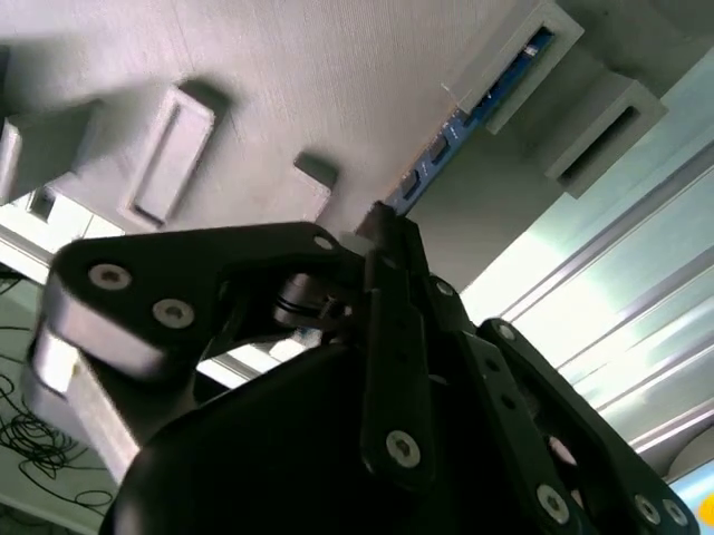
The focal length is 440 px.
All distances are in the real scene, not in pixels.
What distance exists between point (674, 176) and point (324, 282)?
0.147 m

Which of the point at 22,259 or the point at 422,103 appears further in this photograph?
the point at 22,259

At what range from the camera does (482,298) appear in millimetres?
200

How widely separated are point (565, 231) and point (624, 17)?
0.254 feet

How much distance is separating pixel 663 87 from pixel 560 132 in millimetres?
38

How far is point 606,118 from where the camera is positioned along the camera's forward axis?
131 mm

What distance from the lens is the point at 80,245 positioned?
0.248ft

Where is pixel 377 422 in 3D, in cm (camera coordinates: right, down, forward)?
(0.3, 2.4, 6.6)

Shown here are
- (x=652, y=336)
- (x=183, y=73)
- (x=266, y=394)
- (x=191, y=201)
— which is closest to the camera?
(x=266, y=394)

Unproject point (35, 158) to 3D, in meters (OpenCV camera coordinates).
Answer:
(-0.108, -0.036, 0.146)

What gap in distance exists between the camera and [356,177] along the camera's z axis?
0.170 m

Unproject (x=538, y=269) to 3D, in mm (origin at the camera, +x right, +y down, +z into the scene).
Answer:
(79, 2, 191)

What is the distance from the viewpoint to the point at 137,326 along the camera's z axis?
2.61 inches

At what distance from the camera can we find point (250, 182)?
0.569 feet

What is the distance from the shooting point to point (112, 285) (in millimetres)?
71

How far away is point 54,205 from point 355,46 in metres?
0.150

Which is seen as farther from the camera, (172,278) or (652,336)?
(652,336)

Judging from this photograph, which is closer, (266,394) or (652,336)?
(266,394)

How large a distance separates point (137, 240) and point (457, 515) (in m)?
0.073

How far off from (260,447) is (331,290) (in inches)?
1.88

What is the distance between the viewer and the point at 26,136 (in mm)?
135

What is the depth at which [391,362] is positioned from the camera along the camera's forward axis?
0.264ft

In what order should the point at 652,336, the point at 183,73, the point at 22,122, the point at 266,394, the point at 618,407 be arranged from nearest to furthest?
the point at 266,394, the point at 22,122, the point at 183,73, the point at 652,336, the point at 618,407
